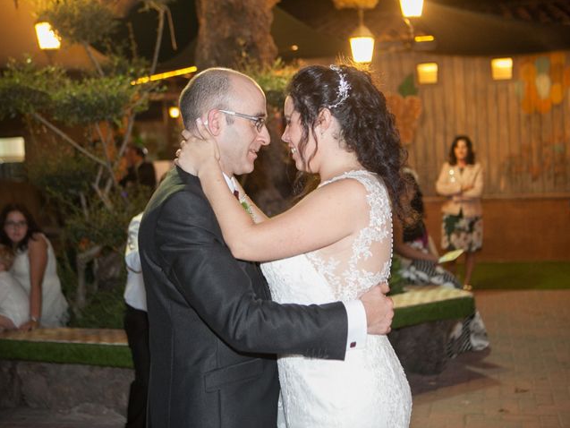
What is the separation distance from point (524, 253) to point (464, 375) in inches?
267

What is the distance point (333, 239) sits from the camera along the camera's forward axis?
259 cm

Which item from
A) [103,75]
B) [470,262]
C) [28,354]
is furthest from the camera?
[470,262]

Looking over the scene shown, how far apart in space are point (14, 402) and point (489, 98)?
33.9 ft

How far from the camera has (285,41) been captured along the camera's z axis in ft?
34.7

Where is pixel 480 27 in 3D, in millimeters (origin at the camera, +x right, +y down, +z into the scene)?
(3007, -2863, 12811)

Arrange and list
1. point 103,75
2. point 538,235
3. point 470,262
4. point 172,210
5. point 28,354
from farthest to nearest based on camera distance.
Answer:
point 538,235, point 470,262, point 103,75, point 28,354, point 172,210

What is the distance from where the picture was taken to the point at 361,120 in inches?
107

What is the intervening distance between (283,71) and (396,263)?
2060 mm

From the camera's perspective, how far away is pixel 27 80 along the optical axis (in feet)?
22.3

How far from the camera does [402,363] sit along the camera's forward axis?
677 cm

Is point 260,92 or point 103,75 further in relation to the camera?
point 103,75

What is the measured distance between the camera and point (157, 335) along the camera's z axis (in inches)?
101

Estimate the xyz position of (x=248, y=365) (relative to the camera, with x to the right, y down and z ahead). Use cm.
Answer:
(-11, 47, 256)

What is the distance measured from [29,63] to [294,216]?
5.16 metres

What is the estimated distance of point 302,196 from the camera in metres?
3.32

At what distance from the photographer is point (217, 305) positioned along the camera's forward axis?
2.31 metres

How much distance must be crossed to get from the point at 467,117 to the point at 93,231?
911cm

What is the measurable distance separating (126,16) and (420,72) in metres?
7.28

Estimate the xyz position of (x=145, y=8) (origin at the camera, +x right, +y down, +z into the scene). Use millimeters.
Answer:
(-1228, -1807, 7348)

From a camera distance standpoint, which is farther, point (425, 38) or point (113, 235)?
point (425, 38)

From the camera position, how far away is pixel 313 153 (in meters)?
2.77

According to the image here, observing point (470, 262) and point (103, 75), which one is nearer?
point (103, 75)
